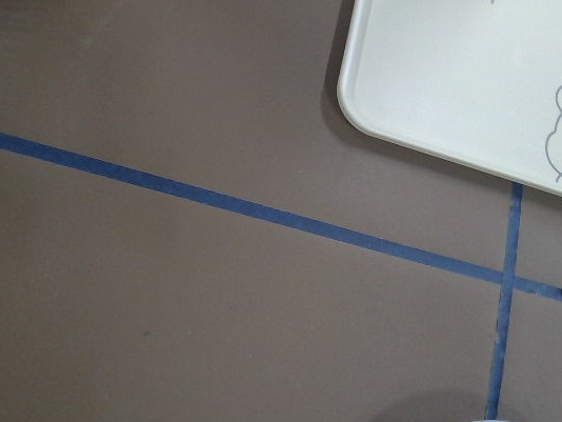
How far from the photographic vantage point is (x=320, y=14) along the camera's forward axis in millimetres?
372

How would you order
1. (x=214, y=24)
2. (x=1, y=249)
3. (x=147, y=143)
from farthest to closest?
1. (x=214, y=24)
2. (x=147, y=143)
3. (x=1, y=249)

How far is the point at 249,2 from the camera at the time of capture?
0.359 metres

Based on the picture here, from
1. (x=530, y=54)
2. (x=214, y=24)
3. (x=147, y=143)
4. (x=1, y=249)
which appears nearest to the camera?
(x=1, y=249)

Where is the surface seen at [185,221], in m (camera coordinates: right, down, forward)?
(-0.062, 0.007, 0.318)

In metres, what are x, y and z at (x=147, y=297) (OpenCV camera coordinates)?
(-0.083, 0.054, 0.303)

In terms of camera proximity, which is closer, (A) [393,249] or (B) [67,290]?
(B) [67,290]

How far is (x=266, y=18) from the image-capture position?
0.360 m

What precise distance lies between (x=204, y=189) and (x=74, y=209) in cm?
8.3

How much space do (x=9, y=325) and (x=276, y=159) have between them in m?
0.197

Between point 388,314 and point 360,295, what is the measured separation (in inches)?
0.97

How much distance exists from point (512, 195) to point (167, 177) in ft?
0.857

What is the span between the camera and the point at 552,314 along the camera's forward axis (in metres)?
0.376

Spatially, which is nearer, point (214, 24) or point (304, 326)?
point (304, 326)

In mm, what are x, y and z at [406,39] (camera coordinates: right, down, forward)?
(96, -131, 382)

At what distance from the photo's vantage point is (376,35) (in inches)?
14.81

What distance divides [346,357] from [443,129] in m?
0.183

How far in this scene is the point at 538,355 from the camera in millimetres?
367

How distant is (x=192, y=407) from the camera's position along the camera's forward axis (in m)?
0.298

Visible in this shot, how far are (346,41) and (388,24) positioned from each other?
38 mm

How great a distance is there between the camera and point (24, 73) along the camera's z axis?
311mm

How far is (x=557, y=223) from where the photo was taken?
15.43 inches

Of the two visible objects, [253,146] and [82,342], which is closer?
[82,342]
